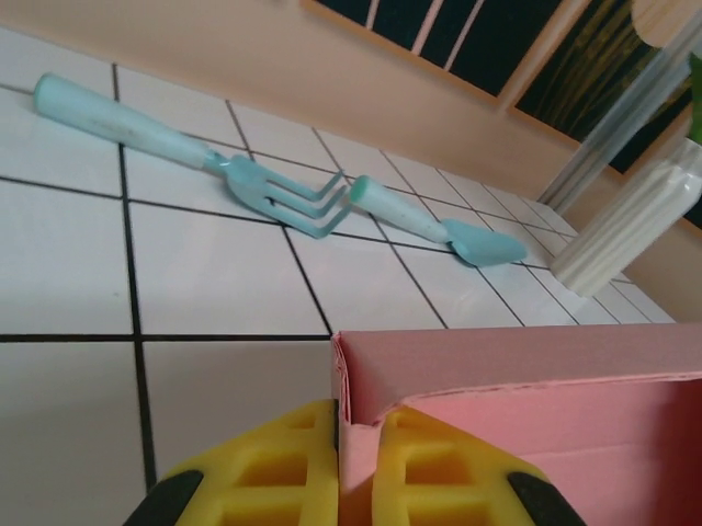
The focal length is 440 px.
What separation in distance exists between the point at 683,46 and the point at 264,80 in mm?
648

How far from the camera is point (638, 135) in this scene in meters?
0.721

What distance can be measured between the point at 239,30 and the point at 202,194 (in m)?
0.231

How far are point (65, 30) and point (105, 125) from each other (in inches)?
6.86

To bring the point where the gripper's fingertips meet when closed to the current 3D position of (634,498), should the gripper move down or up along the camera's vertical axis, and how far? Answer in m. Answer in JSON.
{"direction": "down", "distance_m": 0.038}

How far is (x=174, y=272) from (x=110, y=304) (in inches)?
1.51

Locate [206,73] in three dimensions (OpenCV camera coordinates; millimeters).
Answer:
(-144, -193, 435)

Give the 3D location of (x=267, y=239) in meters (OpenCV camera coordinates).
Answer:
(-0.053, -0.017, 0.281)

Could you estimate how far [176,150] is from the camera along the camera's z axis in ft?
0.940

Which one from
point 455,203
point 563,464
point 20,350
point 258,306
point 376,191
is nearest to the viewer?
point 563,464

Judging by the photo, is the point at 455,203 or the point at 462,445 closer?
the point at 462,445

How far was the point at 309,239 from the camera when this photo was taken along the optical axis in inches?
12.05

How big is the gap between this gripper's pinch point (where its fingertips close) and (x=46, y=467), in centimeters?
10.6

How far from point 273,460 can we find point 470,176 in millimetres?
677

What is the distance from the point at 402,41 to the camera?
1.632 ft

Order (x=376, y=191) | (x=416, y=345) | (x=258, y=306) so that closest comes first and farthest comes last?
(x=416, y=345) → (x=258, y=306) → (x=376, y=191)

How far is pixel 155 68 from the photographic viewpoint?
0.412m

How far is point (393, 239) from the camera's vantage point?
0.369 metres

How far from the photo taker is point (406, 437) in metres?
0.074

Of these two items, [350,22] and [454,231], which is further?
[350,22]

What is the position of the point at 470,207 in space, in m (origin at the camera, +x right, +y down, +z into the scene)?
(0.151, -0.072, 0.542)

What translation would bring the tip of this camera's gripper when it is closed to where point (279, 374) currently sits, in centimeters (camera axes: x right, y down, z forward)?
(-3.4, 1.7, 11.0)

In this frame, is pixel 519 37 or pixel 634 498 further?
pixel 519 37

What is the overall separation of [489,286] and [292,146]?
22.7cm

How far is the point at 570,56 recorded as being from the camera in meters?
0.613

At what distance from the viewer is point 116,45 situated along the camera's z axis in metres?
0.389

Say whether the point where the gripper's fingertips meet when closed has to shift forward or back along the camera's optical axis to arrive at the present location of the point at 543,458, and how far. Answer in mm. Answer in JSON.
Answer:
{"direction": "forward", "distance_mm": 29}
